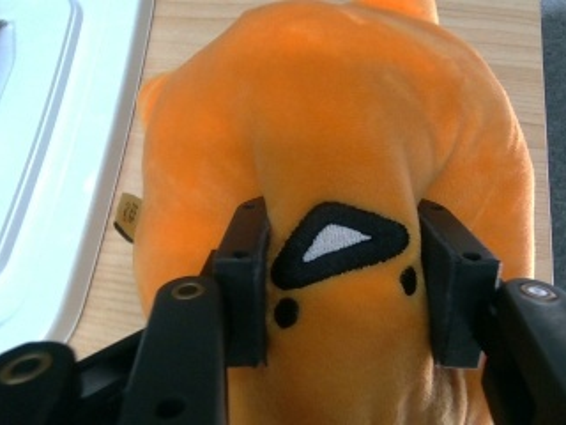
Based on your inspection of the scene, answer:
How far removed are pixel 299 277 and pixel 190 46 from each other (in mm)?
173

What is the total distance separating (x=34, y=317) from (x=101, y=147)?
0.080 metres

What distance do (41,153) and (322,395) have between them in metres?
0.185

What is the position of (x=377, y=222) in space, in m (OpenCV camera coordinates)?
(0.021, 0.002, 0.086)

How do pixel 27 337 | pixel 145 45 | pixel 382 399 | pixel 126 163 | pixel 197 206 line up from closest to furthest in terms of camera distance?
pixel 382 399 < pixel 197 206 < pixel 27 337 < pixel 126 163 < pixel 145 45

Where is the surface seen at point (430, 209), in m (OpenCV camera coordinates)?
(0.037, -0.001, 0.096)

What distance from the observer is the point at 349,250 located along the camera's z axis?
84 millimetres

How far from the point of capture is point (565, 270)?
0.725m

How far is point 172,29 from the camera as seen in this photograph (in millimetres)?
216

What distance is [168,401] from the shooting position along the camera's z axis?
1.97 inches

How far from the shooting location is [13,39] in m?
0.215

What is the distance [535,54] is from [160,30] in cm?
20.1

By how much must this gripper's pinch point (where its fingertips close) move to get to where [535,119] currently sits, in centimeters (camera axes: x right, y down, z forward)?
(10.9, -5.4, 6.8)

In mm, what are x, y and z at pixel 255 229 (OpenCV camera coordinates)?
(-6, 4, 87)

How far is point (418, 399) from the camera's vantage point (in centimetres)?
8.2

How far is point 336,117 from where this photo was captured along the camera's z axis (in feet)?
0.302

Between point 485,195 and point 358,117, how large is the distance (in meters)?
0.047

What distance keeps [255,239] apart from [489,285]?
0.158 ft

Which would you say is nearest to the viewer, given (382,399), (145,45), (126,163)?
(382,399)

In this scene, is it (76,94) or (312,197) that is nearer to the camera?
(312,197)

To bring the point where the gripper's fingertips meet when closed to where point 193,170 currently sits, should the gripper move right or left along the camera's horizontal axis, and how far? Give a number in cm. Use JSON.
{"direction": "left", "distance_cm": 3.8}

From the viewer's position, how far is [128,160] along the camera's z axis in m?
0.190

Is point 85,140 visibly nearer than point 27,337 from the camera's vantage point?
No

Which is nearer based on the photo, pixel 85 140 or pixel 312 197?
pixel 312 197

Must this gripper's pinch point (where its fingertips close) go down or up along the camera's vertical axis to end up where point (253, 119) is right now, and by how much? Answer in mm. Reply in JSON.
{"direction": "up", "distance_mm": 32}

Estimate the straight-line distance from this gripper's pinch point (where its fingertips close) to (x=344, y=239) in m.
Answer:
0.027

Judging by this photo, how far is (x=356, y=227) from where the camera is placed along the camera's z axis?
8.5cm
